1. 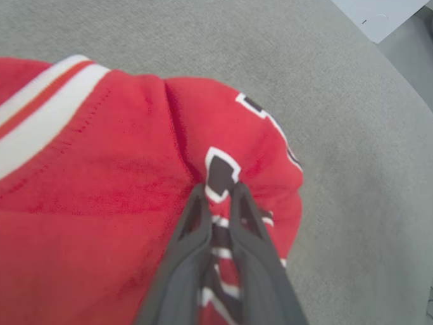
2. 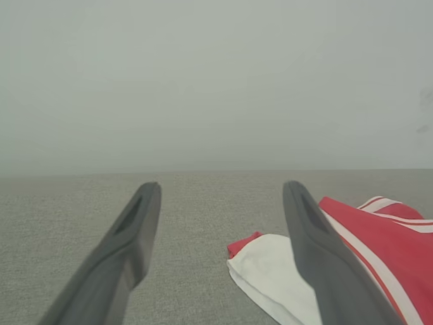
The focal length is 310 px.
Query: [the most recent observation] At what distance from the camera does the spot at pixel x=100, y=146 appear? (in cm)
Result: 61.1 cm
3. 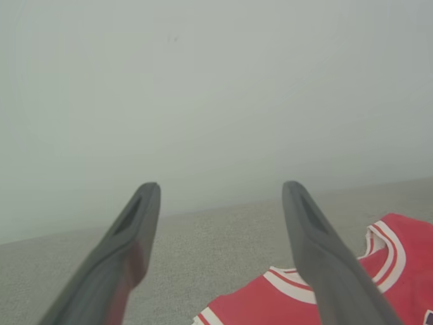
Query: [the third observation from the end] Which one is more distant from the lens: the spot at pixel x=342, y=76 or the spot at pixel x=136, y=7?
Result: The spot at pixel x=342, y=76
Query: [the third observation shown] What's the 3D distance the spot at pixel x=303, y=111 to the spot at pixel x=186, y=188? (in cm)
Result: 29.4 cm
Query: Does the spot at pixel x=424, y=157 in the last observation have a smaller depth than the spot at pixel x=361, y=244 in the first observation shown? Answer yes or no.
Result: No
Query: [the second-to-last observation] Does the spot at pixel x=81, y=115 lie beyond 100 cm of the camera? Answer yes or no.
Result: No
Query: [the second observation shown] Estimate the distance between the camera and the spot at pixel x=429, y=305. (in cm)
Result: 21.9 cm
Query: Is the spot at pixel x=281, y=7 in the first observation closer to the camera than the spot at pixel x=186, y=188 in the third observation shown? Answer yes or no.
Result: Yes
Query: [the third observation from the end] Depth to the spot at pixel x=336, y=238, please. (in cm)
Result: 23.7 cm
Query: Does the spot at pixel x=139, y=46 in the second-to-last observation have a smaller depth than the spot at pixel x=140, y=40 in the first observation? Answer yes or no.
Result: No
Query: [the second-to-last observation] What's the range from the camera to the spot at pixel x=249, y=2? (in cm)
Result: 55.3 cm
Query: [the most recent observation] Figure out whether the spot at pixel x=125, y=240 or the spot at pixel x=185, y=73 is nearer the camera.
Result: The spot at pixel x=125, y=240
